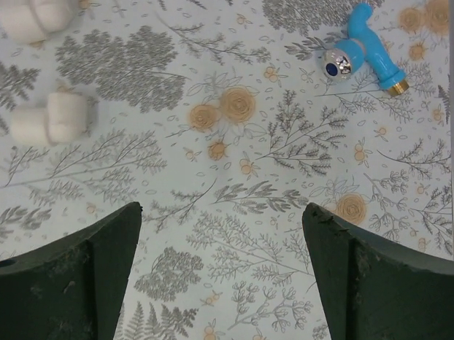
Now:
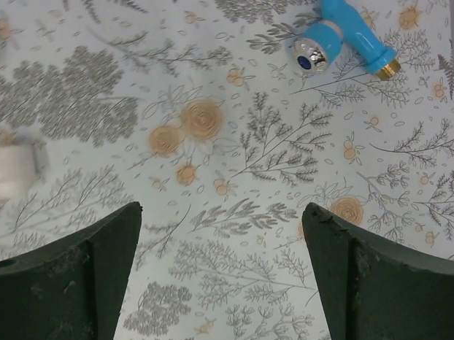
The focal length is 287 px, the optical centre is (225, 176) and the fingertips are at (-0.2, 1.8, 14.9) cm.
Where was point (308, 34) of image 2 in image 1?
[338, 46]
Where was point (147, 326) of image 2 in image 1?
[156, 290]
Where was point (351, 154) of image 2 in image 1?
[360, 156]
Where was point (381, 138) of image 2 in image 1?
[387, 147]
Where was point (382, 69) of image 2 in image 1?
[393, 87]
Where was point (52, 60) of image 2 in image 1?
[119, 33]
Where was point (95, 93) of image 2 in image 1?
[150, 66]
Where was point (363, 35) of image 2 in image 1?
[380, 56]
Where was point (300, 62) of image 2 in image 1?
[327, 69]
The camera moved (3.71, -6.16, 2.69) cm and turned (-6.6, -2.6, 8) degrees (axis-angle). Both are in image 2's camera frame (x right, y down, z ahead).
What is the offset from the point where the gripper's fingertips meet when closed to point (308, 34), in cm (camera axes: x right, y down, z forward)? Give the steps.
Same point in image 1: (338, 46)
Lens distortion: small
Corrected for the turn = (338, 46) rotated by (6.6, 2.6, -8) degrees = (338, -16)
Disparity in y = -16 - 34 = -50 px
Pixels from centre = -16 - 176 = -192 px
Depth = (focal length * move down - pixels from centre * move ahead) / disparity = (287 * (-6.16) - (-192) * 2.69) / (-50) = (-1767.92 - (-516.48)) / (-50) = -1251.44 / (-50) = 25.0 cm
Right of the camera = (x - centre x) * depth / focal length = (308 - 225) * 25.0 / 287 = 7.2 cm
Down from the camera = (y - centre y) * depth / focal length = (34 - 176) * 25.0 / 287 = -12.4 cm
From the fingertips = (right, down, depth) - fingertips = (7.2, -12.4, 25.0) - (-0.2, 1.8, 14.9) = (7.4, -14.2, 10.1) cm
Between the fingers? no
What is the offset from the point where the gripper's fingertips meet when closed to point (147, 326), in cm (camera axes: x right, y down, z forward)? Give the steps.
Same point in image 1: (156, 290)
Lens distortion: small
Corrected for the turn = (156, 290) rotated by (6.6, 2.6, -8) degrees = (185, 260)
Disparity in y = 260 - 326 = -66 px
Pixels from centre = 260 - 176 = 84 px
Depth = (focal length * move down - pixels from centre * move ahead) / disparity = (287 * (-6.16) - 84 * 2.69) / (-66) = (-1767.92 - 225.96) / (-66) = -1993.88 / (-66) = 30.2 cm
Right of the camera ≈ -8.3 cm
Down from the camera ≈ 16.0 cm
From the fingertips = (right, down, depth) - fingertips = (-8.3, 16.0, 30.2) - (-0.2, 1.8, 14.9) = (-8.1, 14.2, 15.3) cm
Between the fingers? no
